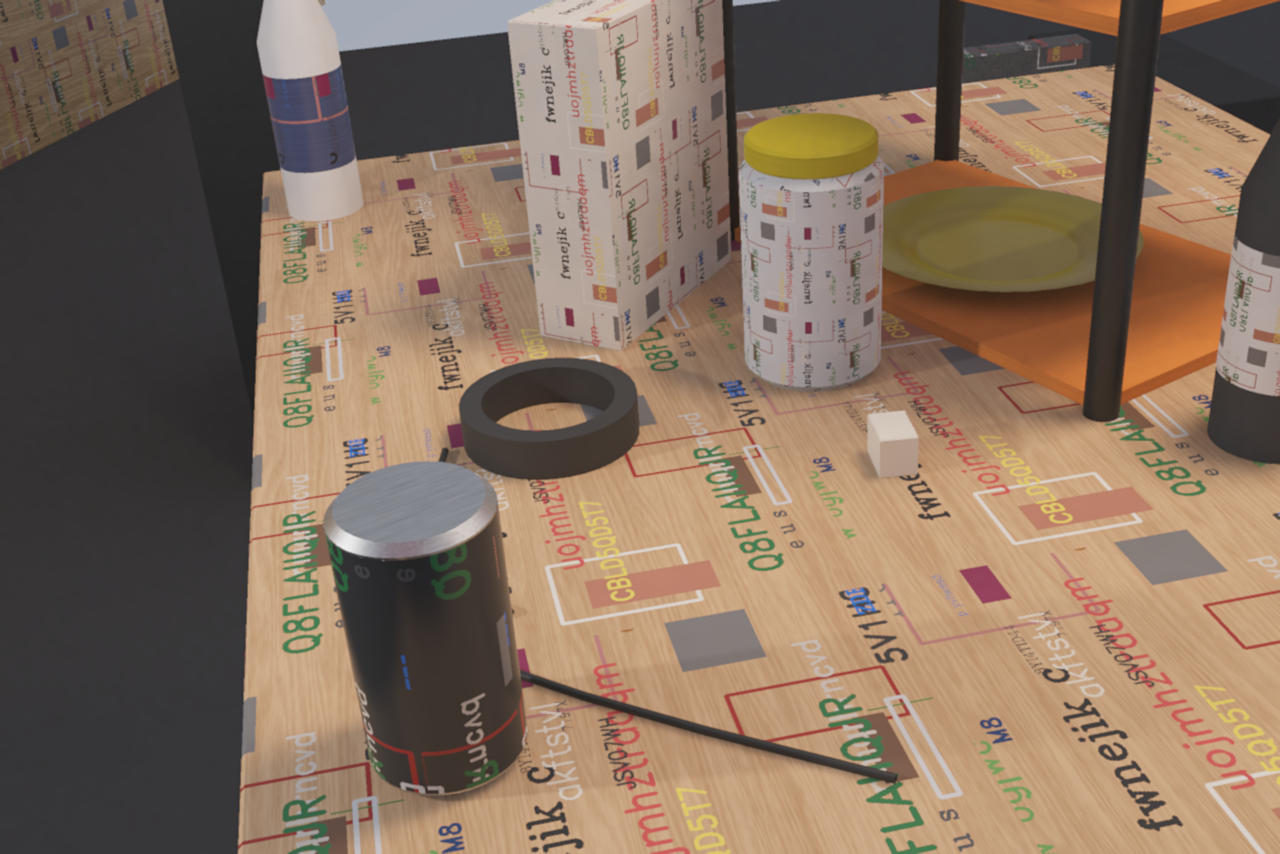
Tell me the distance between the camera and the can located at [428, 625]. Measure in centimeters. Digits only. 54.9
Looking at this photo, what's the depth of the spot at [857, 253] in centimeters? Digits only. 83.3
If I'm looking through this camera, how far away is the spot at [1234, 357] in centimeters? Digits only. 76.2
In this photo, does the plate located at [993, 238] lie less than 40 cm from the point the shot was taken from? No
